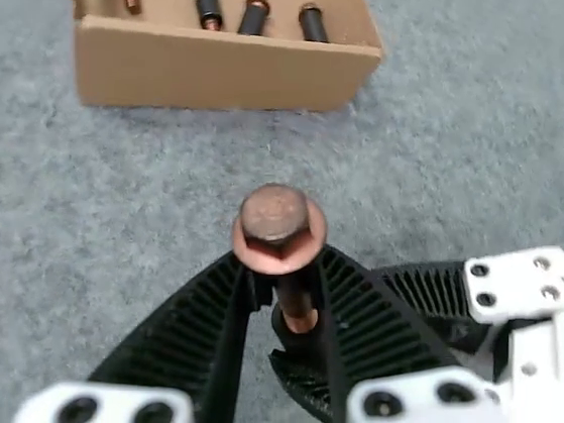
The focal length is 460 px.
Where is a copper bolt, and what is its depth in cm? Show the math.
Pixel: (279, 231)
Opposite edges: (234, 253), (312, 261)
Size in the image = sqrt((312 - 234)^2 + (261 - 253)^2) = 78 px
Real size: about 1.9 cm
Distance from the camera = focal length * real size / size in the image = 460 * 1.9 / 78 = 11.2 cm
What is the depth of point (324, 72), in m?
0.293
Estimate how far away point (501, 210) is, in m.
0.360
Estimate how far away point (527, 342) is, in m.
0.126
